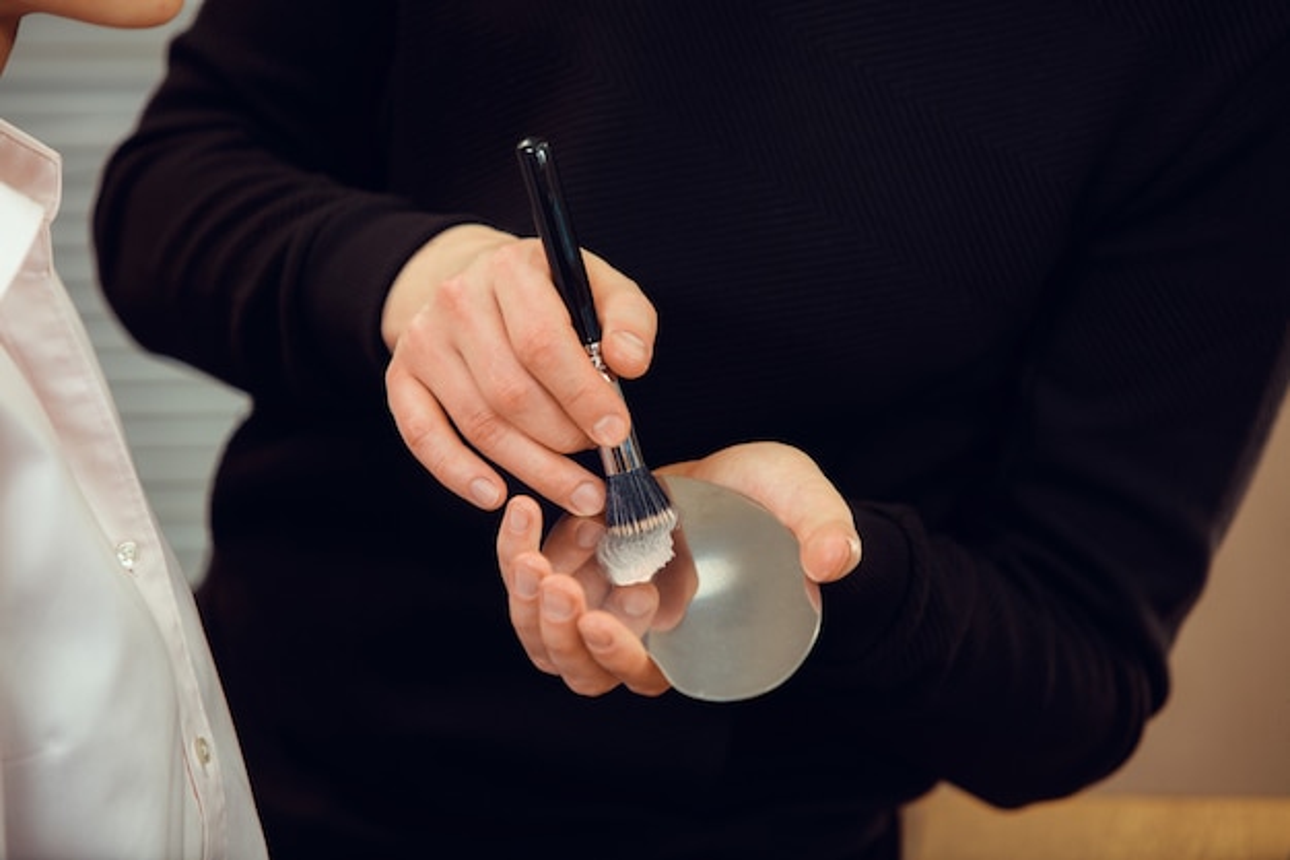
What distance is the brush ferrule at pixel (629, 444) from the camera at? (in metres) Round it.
0.84 metres
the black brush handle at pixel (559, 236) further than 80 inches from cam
Nope
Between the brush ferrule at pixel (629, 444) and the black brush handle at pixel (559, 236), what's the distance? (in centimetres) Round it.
9 centimetres
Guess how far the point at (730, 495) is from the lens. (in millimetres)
865 millimetres
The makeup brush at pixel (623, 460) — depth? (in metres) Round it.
0.84 metres
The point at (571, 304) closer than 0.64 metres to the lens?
Nope
